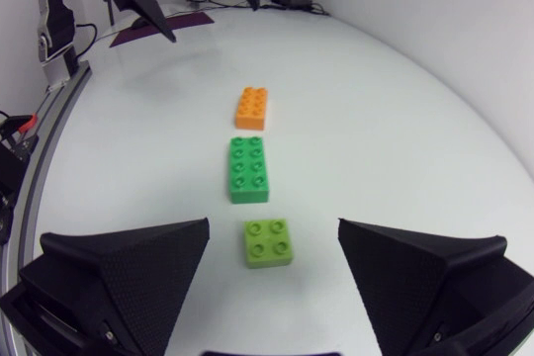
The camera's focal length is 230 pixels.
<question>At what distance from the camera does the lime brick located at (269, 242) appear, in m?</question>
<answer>0.152</answer>
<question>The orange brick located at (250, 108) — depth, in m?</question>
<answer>0.251</answer>
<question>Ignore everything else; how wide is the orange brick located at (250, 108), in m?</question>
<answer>0.032</answer>
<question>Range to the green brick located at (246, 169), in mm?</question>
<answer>192</answer>
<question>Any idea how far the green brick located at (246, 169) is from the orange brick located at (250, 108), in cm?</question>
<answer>9.2</answer>
